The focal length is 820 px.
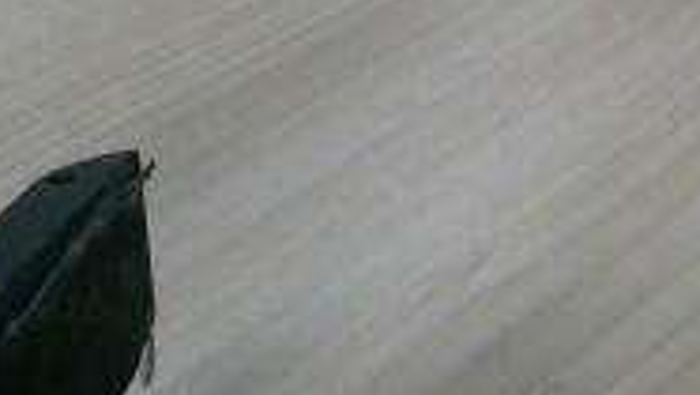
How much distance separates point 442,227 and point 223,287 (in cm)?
3.8

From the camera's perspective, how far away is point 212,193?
0.14 m

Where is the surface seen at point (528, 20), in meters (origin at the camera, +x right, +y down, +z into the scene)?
(0.037, -0.036, 0.165)

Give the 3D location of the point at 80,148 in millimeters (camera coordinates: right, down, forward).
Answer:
(-47, -9, 145)

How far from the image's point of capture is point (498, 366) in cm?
13.0

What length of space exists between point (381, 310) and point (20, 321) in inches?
2.86

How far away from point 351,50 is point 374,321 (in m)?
0.06

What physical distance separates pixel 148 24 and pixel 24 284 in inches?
3.84

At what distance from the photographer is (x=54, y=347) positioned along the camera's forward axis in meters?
0.07

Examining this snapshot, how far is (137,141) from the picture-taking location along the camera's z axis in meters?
0.15

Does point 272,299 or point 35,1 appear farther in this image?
point 35,1

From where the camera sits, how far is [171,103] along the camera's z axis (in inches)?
5.93

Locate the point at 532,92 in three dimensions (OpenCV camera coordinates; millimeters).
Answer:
(35, -20, 156)

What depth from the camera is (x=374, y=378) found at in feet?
0.42

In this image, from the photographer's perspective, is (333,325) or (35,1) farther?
(35,1)

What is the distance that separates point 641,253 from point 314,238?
0.185 feet

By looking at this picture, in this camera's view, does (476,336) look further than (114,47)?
No

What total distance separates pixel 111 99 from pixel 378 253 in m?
0.06

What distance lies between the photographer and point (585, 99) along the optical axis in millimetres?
155

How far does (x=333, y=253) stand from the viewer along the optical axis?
138 millimetres

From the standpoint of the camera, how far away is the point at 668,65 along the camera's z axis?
161 millimetres
